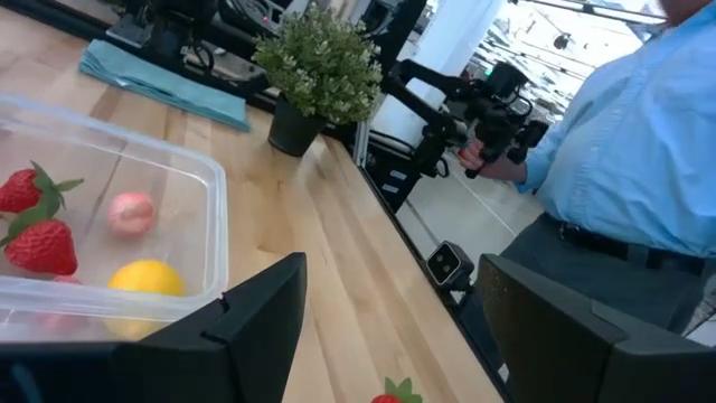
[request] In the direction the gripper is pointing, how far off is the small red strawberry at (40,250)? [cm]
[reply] 9.5 cm
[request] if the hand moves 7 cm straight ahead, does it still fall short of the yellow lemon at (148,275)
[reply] yep
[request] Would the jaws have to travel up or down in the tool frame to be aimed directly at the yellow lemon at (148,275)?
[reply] down
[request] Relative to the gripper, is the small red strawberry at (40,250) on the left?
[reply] yep
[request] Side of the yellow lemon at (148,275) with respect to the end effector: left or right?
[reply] left
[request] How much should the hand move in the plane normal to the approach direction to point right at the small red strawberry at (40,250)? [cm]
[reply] left: 20.2 cm; down: 4.3 cm
